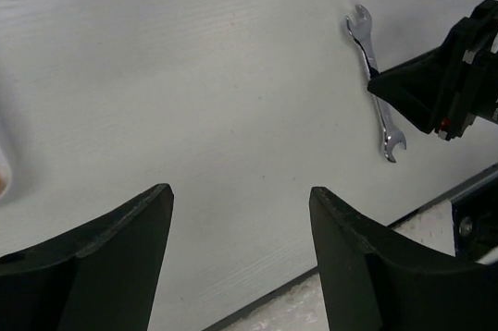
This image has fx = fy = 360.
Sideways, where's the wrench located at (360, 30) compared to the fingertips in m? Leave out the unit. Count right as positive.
0.110

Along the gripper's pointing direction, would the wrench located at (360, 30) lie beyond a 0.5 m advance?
No

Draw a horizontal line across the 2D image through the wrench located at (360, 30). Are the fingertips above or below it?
Below

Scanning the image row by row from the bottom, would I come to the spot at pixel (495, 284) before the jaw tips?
Yes

